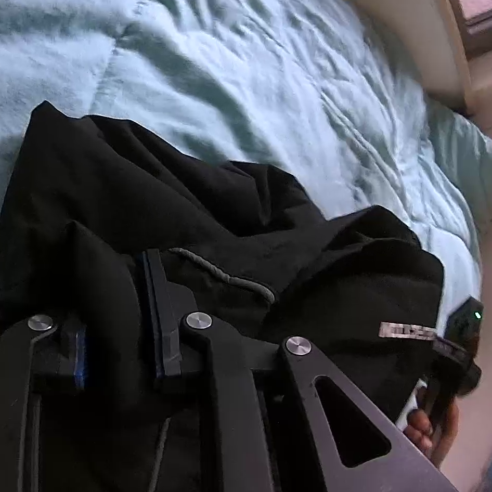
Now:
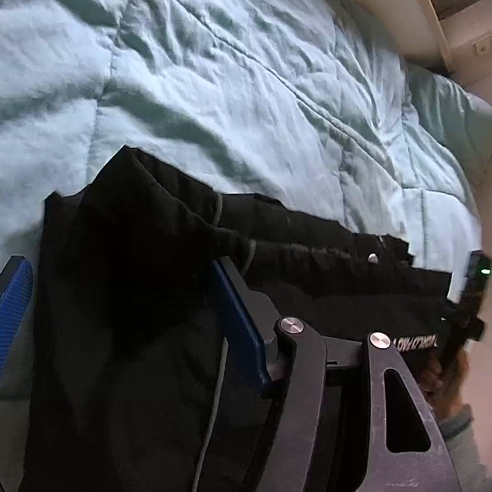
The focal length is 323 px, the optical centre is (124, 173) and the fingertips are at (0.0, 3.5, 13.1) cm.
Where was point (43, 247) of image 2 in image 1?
[16, 170]
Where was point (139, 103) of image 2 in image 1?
[160, 51]
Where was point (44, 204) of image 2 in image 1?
[30, 117]
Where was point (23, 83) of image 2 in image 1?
out of view
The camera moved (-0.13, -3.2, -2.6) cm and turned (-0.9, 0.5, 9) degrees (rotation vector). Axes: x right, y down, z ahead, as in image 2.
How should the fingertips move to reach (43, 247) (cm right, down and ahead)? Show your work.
Match in image 1: (16, 170)
Lens distortion: small
With the camera's turn undone = (16, 170) rotated by (0.9, -0.5, -9) degrees = (13, 182)
Shift in y = 182 - 247 = -65 px
Pixels from centre = 182 - 173 = 9 px
Depth = (focal length × move down - pixels from centre × move ahead) / shift = (323 × (-3.2) - 9 × (-2.6)) / (-65) = (-1033.6 - (-23.4)) / (-65) = -1010.2 / (-65) = 15.5 cm
Right of the camera ≈ -4.0 cm
Down from the camera ≈ 3.7 cm
From the fingertips = (right, down, depth) - fingertips = (-4.0, 3.7, 15.5) - (0.0, 3.5, 13.1) = (-4.0, 0.2, 2.4) cm
Between the fingers? no
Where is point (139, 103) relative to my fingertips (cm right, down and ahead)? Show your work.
Match in image 1: (160, 51)
Lens distortion: too large to triangulate
Depth ≈ 20.1 cm
Right of the camera = (x - centre x) × depth / focal length = (139 - 124) × 20.1 / 323 = 0.9 cm
Down from the camera = (y - centre y) × depth / focal length = (103 - 173) × 20.1 / 323 = -4.4 cm
From the fingertips = (right, down, depth) - fingertips = (0.9, -4.4, 20.1) - (0.0, 3.5, 13.1) = (0.9, -7.9, 7.0) cm
Between the fingers? no
